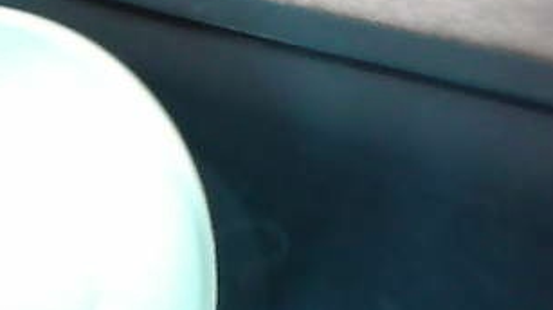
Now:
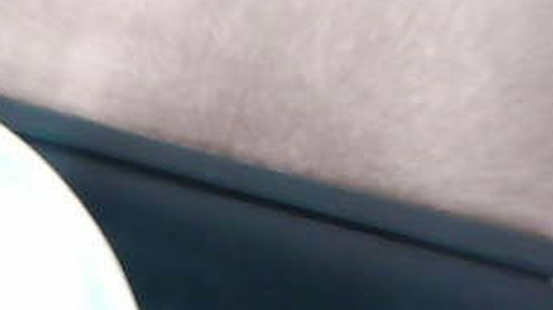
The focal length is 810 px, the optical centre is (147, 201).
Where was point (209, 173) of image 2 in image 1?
[198, 8]
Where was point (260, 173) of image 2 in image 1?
[258, 6]
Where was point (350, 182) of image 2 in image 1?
[365, 15]
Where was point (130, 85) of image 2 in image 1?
out of view
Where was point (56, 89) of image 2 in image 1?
out of view
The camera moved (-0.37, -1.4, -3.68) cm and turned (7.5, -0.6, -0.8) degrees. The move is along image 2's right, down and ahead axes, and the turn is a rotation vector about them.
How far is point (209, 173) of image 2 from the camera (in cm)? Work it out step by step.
Match in image 1: (198, 8)
Lens distortion: small
Corrected for the turn = (198, 8) rotated by (-7.5, 0.6, 0.8) degrees = (207, 118)
Parallax in y = 118 - 173 = -55 px
Pixels from centre = 118 - 201 = -83 px
Depth = (focal length * move down - pixels from centre * move ahead) / parallax = (810 * (-1.4) - (-83) * (-3.68)) / (-55) = (-1134 - 305.44) / (-55) = -1439.44 / (-55) = 26.2 cm
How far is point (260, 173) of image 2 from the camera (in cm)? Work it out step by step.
Match in image 1: (258, 6)
Lens distortion: small
Corrected for the turn = (258, 6) rotated by (-7.5, 0.6, 0.8) degrees = (266, 117)
Parallax in y = 117 - 173 = -56 px
Pixels from centre = 117 - 201 = -84 px
Depth = (focal length * move down - pixels from centre * move ahead) / parallax = (810 * (-1.4) - (-84) * (-3.68)) / (-56) = (-1134 - 309.12) / (-56) = -1443.12 / (-56) = 25.8 cm
